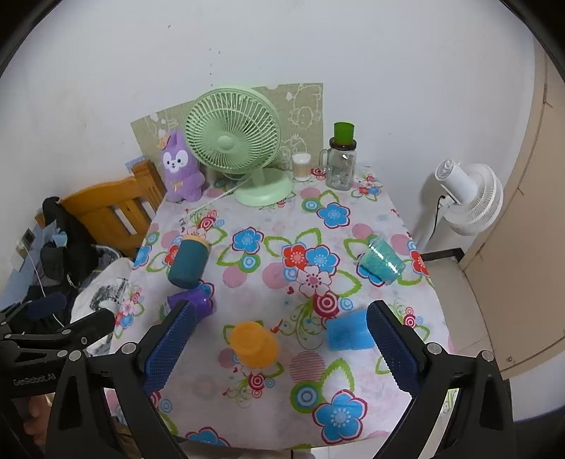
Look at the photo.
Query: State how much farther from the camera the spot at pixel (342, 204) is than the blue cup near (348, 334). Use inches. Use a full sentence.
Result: The depth offset of the spot at pixel (342, 204) relative to the blue cup near (348, 334) is 10.5 in.
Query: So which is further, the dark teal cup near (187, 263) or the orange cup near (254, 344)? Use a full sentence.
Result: For the dark teal cup near (187, 263) versus the orange cup near (254, 344), the deeper object is the dark teal cup.
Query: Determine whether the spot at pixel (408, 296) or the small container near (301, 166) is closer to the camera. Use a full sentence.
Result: Between the spot at pixel (408, 296) and the small container near (301, 166), the lens is nearest to the spot at pixel (408, 296).
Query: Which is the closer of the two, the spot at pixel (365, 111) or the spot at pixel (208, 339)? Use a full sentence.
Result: For the spot at pixel (365, 111) versus the spot at pixel (208, 339), closer to the camera is the spot at pixel (208, 339).
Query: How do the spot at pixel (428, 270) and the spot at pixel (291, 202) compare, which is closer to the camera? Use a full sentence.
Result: In the comparison between the spot at pixel (428, 270) and the spot at pixel (291, 202), the closer to the camera is the spot at pixel (291, 202).
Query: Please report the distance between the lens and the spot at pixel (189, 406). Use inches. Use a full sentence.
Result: From the lens, the spot at pixel (189, 406) is about 10.7 in away.
